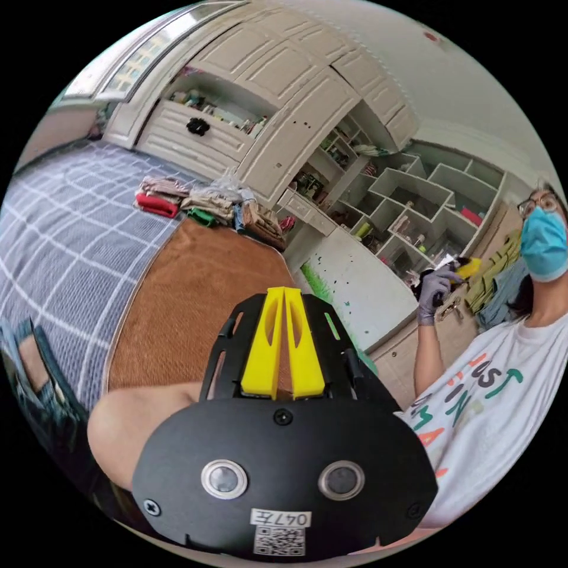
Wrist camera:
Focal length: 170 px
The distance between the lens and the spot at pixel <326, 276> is 2.237 m.
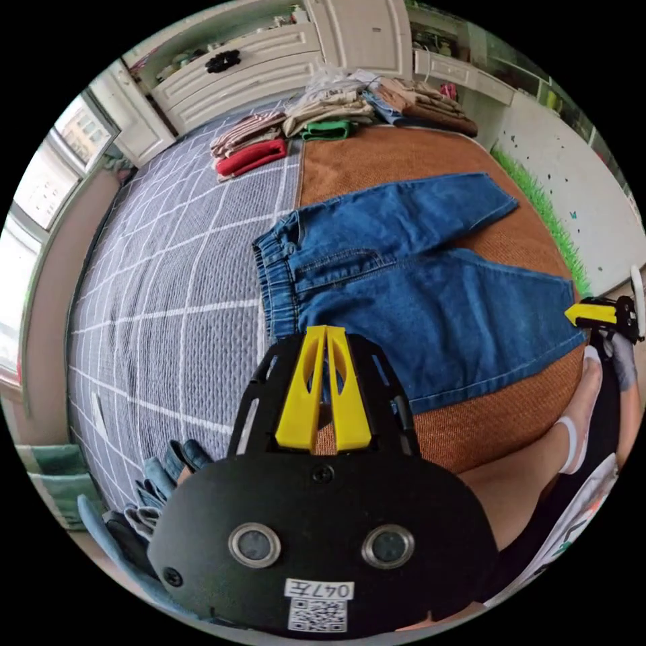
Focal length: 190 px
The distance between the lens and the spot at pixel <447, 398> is 0.232 m.
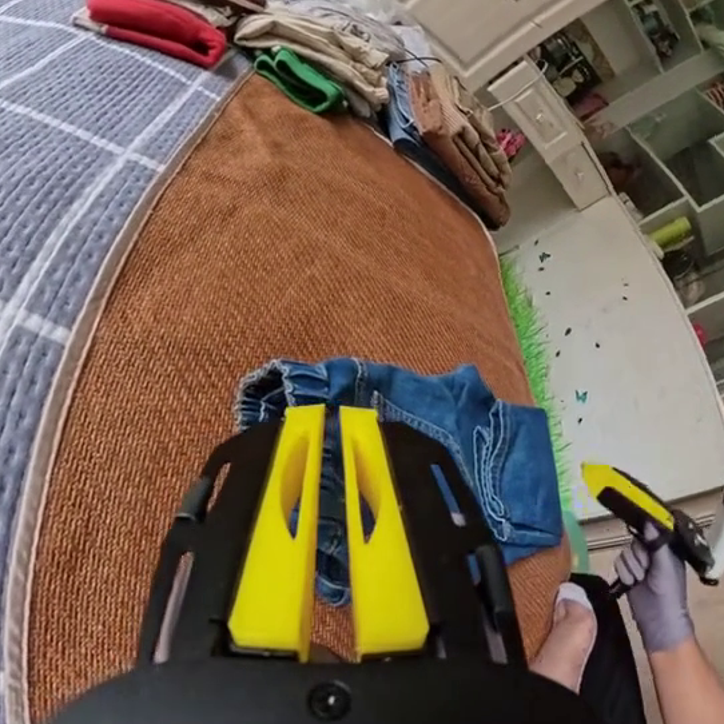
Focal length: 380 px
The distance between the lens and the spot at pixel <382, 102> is 0.734 m.
